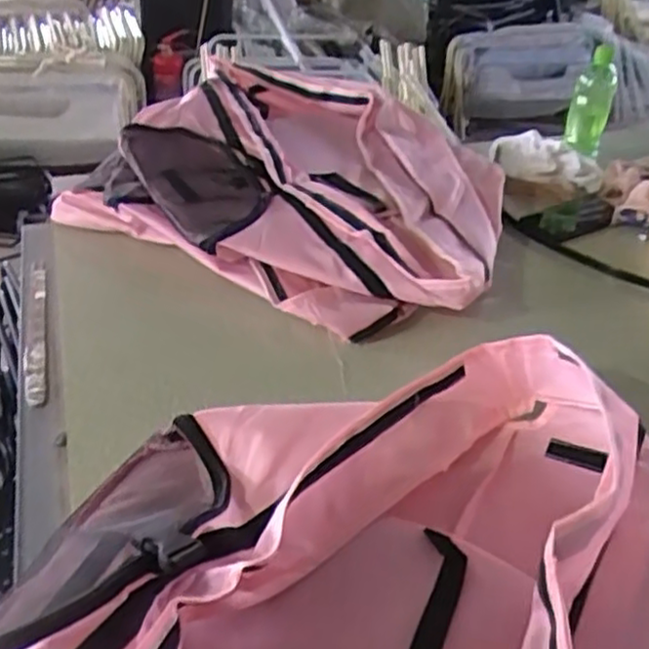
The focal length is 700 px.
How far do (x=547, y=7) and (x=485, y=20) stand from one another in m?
0.34

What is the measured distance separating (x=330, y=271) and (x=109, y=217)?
325mm

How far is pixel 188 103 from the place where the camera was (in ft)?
3.51

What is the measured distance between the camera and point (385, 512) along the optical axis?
572mm

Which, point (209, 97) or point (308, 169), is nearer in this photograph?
point (308, 169)

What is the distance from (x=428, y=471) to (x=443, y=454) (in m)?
0.03

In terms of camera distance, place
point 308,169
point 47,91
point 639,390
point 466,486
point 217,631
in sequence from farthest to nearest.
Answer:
point 47,91 > point 308,169 > point 639,390 > point 466,486 > point 217,631

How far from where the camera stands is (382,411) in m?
0.62

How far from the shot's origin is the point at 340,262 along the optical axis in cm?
82.6

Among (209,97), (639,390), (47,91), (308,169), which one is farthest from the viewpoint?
(47,91)

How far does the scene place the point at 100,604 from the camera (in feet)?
1.41

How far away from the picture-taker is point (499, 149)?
1.15 m

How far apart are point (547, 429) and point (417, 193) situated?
426 mm

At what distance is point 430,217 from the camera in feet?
3.07

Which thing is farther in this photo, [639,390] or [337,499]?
[639,390]

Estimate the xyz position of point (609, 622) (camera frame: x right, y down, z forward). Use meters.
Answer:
(0.192, 0.201, 0.496)

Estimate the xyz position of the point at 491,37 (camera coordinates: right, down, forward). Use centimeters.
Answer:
(62.0, -107.1, 261.0)

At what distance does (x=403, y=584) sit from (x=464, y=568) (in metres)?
0.05

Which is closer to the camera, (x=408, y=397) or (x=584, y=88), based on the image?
(x=408, y=397)

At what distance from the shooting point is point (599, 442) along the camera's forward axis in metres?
0.63

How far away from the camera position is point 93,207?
928mm

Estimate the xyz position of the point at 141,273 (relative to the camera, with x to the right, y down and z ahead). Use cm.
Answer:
(-24.9, -6.9, 94.0)

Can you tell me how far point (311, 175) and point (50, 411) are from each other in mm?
478
